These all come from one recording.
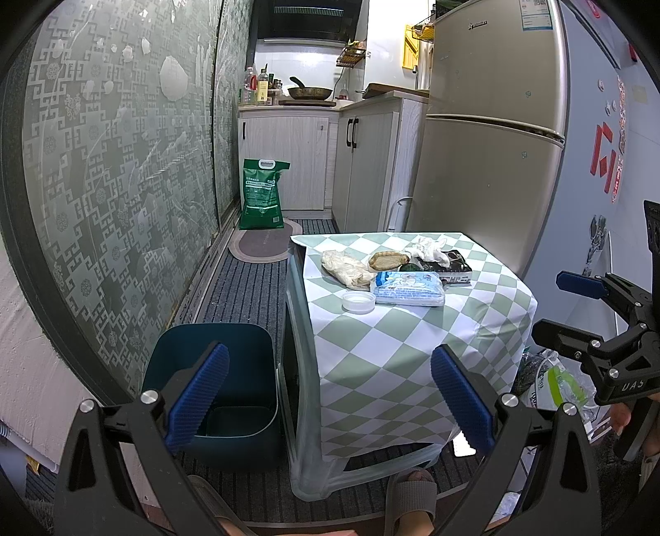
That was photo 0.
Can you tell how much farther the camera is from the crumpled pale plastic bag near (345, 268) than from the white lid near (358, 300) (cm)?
3.8
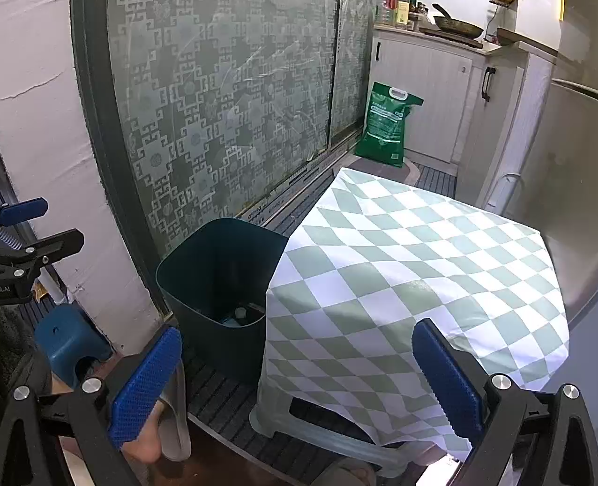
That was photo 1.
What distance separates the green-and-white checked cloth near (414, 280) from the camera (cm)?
23.7
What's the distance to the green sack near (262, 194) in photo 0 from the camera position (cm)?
139.1
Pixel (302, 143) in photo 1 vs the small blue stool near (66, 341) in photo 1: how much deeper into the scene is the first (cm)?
41.3
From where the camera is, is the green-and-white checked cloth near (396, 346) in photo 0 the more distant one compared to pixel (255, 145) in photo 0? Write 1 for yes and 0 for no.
0
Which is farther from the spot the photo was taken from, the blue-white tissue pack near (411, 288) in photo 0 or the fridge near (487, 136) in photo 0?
fridge
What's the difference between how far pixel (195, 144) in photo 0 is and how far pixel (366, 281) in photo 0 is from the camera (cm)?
44.6
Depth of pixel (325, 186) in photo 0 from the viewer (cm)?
153.4
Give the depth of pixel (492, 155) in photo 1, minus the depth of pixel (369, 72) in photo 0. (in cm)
-58.9
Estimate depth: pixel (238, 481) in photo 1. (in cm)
42.5
